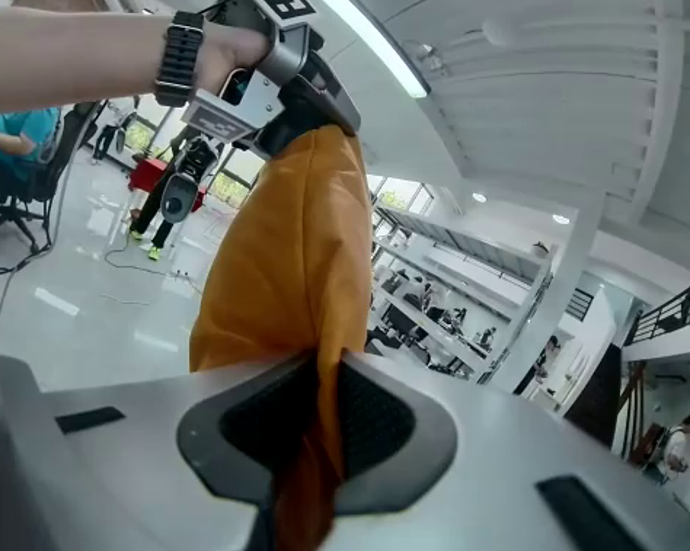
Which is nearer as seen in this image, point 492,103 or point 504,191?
point 492,103

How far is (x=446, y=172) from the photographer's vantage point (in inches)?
106.33

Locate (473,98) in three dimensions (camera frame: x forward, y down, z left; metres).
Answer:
(1.421, -1.519, -1.183)

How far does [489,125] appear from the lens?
1.61 meters

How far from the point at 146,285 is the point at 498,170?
3826mm

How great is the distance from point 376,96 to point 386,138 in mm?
874

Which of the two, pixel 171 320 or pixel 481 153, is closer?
pixel 171 320

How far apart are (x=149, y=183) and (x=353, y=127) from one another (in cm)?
288.3

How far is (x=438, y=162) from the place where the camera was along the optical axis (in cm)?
265.5

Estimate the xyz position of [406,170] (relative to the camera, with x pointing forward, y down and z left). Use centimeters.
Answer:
(325.1, -167.4, -102.8)

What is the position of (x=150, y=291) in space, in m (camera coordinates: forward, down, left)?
(1.468, 0.187, 1.615)

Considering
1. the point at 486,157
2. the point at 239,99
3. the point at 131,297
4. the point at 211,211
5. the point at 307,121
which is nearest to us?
the point at 239,99

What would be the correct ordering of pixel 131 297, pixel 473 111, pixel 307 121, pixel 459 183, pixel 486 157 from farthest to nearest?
1. pixel 459 183
2. pixel 486 157
3. pixel 473 111
4. pixel 131 297
5. pixel 307 121

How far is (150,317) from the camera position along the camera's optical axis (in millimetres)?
1275

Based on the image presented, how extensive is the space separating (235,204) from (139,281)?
4.06m

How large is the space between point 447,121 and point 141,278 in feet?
11.13

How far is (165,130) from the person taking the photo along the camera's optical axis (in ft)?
10.71

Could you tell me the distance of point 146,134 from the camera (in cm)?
320.7

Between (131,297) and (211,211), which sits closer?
(131,297)

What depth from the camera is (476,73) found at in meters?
1.16

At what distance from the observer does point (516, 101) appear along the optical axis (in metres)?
1.18

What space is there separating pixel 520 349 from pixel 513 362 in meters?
0.12

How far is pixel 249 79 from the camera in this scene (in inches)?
4.59
